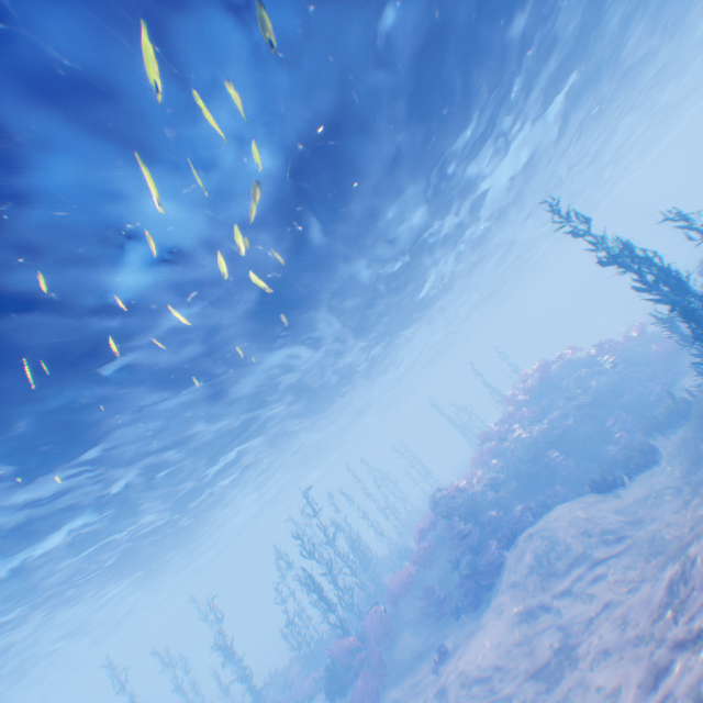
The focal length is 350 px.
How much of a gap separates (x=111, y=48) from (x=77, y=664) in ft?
205

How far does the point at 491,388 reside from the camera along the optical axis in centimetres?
3425

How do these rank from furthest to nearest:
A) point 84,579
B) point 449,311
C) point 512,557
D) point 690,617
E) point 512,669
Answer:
point 449,311, point 84,579, point 512,557, point 512,669, point 690,617

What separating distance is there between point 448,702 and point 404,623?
6861mm

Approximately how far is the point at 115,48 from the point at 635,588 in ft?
42.8

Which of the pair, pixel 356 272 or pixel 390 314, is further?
pixel 390 314

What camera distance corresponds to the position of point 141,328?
8.97 m

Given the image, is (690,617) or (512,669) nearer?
(690,617)

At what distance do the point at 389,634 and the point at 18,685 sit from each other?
36392 mm

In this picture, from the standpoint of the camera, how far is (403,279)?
19000 mm

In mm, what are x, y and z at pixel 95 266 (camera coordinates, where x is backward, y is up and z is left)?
(-6930, 1678, 5057)

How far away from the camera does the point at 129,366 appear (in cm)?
970

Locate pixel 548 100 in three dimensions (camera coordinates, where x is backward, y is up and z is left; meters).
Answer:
(-14.72, 10.51, -8.26)

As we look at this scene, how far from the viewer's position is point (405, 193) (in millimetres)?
12656

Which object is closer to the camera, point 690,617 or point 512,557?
point 690,617

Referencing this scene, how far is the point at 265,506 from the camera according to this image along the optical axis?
49375 mm

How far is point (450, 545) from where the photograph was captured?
48.4ft

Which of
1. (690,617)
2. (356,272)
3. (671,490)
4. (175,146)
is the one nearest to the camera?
(690,617)

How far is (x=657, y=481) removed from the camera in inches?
436

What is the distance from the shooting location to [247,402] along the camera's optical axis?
17203mm

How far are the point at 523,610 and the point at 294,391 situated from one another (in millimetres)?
14481

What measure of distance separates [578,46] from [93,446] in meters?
22.2

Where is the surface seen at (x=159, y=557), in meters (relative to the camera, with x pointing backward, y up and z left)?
(-29.20, -17.11, 15.92)
